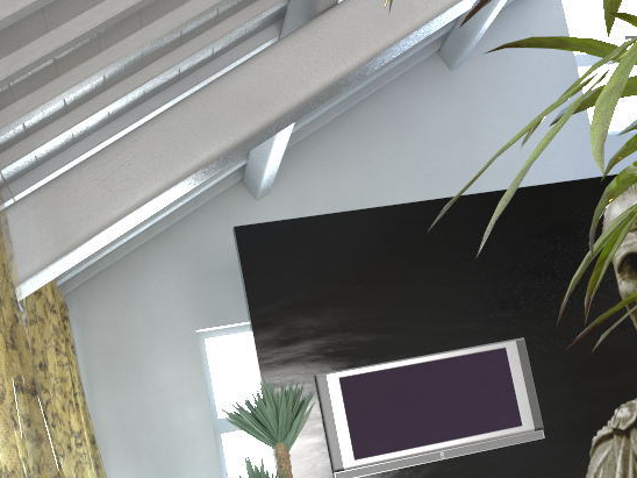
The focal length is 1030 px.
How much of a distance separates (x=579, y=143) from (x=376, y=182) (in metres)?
1.82

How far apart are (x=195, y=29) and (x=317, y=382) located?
7.30 ft

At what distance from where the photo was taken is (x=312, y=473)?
602cm

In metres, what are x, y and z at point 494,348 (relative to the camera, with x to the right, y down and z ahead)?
(1.09, 0.68, 6.32)

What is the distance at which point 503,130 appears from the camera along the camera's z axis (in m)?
8.58

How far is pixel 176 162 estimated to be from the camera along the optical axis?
469 cm

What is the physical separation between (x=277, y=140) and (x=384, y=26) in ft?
6.16

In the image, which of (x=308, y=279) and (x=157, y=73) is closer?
(x=157, y=73)

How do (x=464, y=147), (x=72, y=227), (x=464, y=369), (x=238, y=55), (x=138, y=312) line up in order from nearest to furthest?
(x=72, y=227)
(x=238, y=55)
(x=464, y=369)
(x=138, y=312)
(x=464, y=147)

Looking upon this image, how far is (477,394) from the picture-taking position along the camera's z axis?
20.4 feet

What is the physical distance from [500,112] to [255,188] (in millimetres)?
2224

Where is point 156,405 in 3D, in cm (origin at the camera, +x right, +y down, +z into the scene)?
(-118, 122, 763)

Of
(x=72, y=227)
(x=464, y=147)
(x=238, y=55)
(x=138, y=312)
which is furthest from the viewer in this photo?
(x=464, y=147)

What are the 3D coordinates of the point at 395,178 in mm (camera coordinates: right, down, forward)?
(624, -486, 8330)

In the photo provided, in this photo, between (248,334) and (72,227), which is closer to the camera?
(72,227)

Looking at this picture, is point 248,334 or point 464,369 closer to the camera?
point 464,369

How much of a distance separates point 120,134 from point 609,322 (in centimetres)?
328

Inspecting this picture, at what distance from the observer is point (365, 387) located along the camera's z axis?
20.2 ft

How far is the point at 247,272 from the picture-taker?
6.26 metres

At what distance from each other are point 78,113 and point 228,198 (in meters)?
3.25

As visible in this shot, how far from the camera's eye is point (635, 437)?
20.9 feet

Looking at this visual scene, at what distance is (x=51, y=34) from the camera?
4.04 m

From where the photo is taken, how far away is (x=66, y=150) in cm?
526
